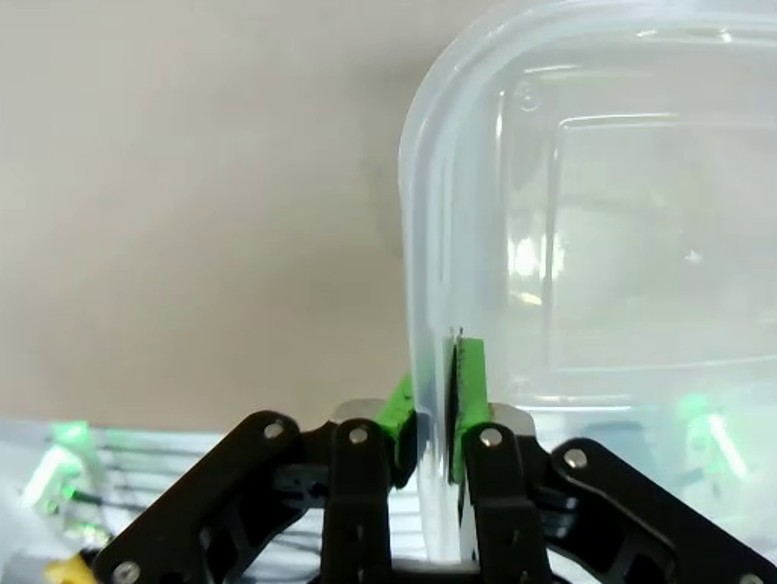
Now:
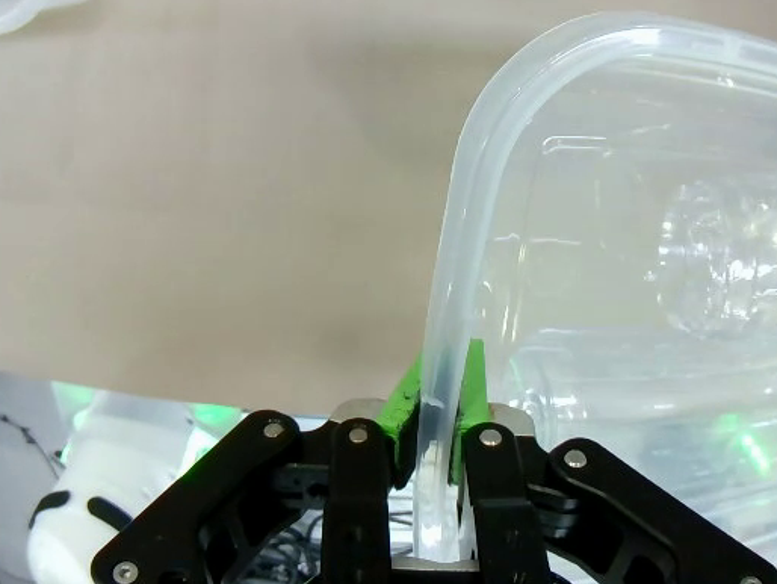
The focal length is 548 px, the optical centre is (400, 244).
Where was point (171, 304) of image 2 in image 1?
out of view
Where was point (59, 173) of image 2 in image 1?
out of view
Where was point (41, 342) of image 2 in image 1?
out of view
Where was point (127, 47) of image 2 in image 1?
out of view
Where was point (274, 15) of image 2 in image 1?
out of view
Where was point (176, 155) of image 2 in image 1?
out of view
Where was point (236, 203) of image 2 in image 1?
out of view
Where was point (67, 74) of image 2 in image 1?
out of view
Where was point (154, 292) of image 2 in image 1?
out of view
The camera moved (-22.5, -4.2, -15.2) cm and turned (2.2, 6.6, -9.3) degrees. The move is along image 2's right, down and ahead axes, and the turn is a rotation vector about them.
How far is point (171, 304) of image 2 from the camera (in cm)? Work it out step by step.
In image 1: out of view, so can't triangulate
Depth by eye ~ 35.2 cm
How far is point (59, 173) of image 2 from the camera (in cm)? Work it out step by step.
In image 1: out of view, so can't triangulate
Depth by eye ~ 31.3 cm
